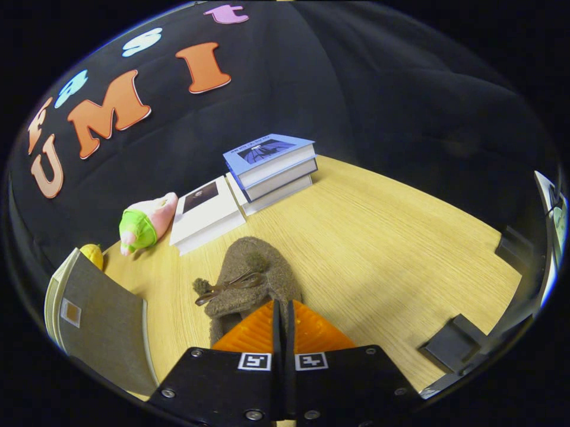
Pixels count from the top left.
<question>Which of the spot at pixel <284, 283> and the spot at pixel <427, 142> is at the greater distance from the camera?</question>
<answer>That would be the spot at pixel <427, 142>.</answer>
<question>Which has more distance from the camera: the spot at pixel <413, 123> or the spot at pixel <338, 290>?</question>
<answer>It would be the spot at pixel <413, 123>.</answer>
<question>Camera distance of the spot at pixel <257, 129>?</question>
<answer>Depth: 0.70 m.</answer>
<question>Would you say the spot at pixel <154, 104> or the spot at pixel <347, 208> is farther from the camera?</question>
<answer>I think the spot at pixel <154, 104>.</answer>
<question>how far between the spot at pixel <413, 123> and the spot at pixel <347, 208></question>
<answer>The distance is about 0.59 m.</answer>
